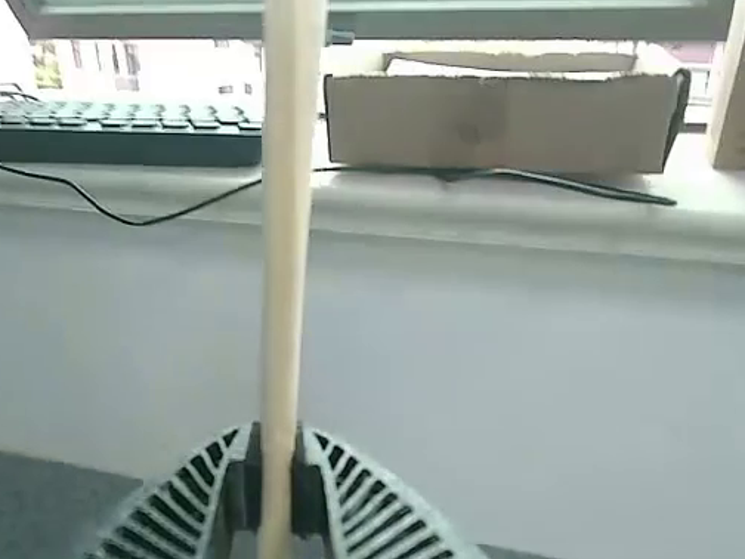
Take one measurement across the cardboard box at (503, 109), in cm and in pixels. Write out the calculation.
Physical size ≈ 17.9 cm
Edge pixels: (327, 109), (683, 109)
Size in pixels = 683 − 327 = 356 px
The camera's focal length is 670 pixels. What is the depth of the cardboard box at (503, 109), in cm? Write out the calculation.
Distance = focal length × physical size / size in pixels = 670 × 17.9 / 356 = 33.7 cm
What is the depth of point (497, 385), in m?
0.428
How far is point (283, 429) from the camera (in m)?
0.122
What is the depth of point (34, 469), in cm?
57.6
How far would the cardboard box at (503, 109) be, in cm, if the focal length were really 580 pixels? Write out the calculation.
Distance = focal length × physical size / size in pixels = 580 × 17.9 / 356 = 29.2 cm
